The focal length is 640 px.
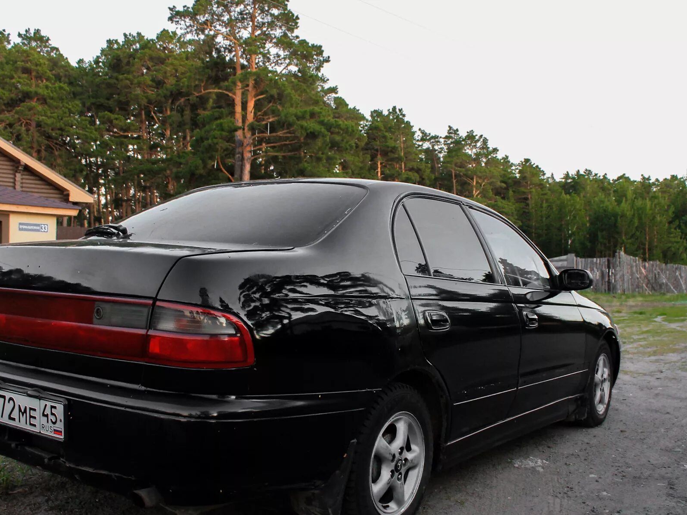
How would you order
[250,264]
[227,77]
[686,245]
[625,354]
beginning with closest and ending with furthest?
[250,264] < [625,354] < [227,77] < [686,245]

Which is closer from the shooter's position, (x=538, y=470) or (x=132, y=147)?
(x=538, y=470)

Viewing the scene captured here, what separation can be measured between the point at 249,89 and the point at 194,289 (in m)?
28.9

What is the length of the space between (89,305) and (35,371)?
15.4 inches

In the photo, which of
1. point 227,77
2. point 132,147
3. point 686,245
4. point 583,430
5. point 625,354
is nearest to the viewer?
point 583,430

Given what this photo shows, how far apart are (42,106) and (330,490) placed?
4628 cm

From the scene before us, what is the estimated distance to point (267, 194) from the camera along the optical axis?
3287mm

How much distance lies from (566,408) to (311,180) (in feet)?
8.14

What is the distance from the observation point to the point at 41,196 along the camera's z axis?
20.8 metres

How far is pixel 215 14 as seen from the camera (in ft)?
102

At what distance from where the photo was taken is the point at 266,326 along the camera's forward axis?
2204 mm

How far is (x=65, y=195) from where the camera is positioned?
2290 centimetres

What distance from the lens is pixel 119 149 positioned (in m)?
44.0

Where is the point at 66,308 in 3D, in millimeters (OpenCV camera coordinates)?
(-1024, 189, 2353)

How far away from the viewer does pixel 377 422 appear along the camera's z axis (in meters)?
2.57

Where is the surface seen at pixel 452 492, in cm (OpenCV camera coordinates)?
(58, 126, 346)

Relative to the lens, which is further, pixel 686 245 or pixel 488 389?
pixel 686 245

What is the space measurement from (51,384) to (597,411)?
13.6ft

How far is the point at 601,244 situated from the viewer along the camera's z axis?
50.1 m

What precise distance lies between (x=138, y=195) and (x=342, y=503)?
50.7 metres

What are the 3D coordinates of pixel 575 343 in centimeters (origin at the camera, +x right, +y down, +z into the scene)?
(159, 59, 447)

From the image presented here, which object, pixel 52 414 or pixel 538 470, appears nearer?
pixel 52 414

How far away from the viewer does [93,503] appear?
2951mm
